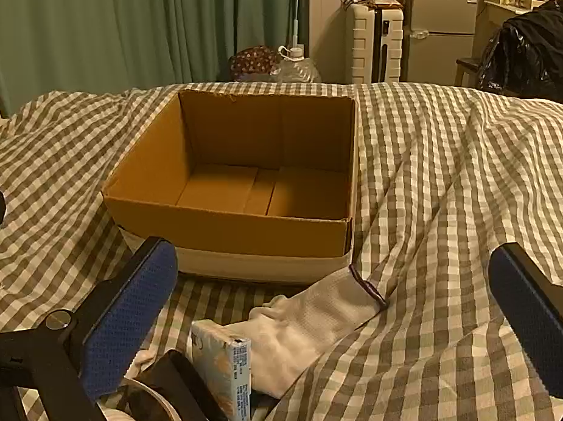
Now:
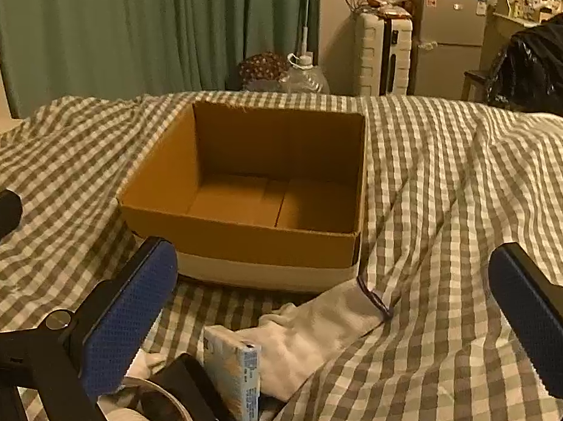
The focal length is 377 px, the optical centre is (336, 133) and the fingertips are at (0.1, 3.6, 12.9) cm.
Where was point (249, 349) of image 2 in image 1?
[238, 344]
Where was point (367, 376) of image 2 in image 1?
[364, 370]
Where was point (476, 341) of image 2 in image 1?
[478, 330]
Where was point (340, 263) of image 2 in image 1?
[332, 251]
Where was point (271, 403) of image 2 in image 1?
[263, 400]
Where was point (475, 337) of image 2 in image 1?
[476, 325]
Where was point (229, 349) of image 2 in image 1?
[218, 344]
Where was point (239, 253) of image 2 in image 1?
[227, 243]
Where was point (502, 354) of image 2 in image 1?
[506, 343]
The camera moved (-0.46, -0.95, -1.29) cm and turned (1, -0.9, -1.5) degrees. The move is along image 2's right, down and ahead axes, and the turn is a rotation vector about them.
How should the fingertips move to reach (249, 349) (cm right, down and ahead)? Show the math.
Same point in image 1: (238, 344)
Lens distortion: too large to triangulate
Depth by eye ≈ 22.4 cm
Right of the camera ≈ -6.0 cm
Down from the camera ≈ 14.9 cm
From the fingertips = (right, down, depth) − fingertips = (-6.0, 14.9, 22.4) − (0.1, 3.6, 12.9) = (-6.1, 11.3, 9.5) cm
Between the fingers? no
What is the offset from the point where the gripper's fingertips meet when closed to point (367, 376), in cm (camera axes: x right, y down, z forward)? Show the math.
Same point in image 1: (364, 370)
Lens distortion: too large to triangulate
Depth by eye ≈ 21.7 cm
Right of the camera ≈ 2.2 cm
Down from the camera ≈ 16.6 cm
From the fingertips = (right, down, depth) − fingertips = (2.2, 16.6, 21.7) − (0.1, 3.6, 12.9) = (2.1, 13.0, 8.8) cm
Between the fingers? no
